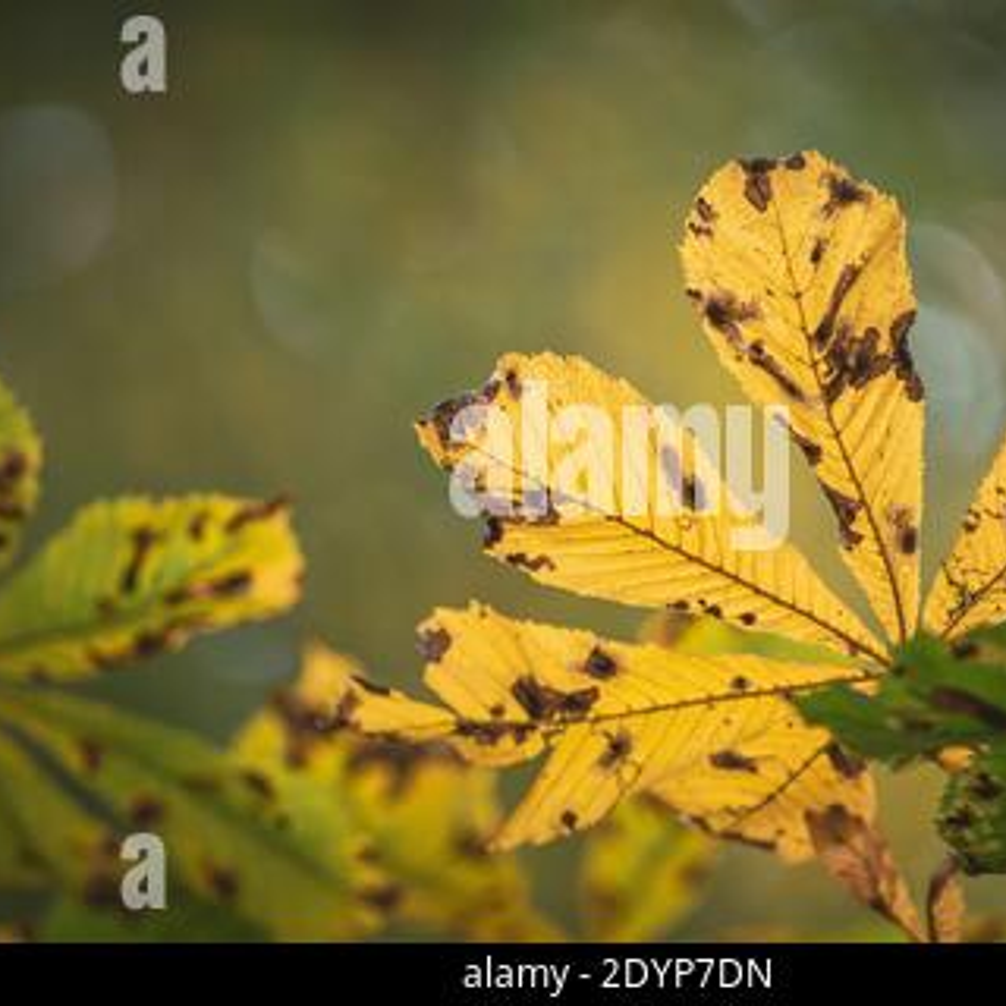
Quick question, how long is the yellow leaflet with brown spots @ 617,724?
11.3 cm.
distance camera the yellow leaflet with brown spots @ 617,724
44.2 cm.
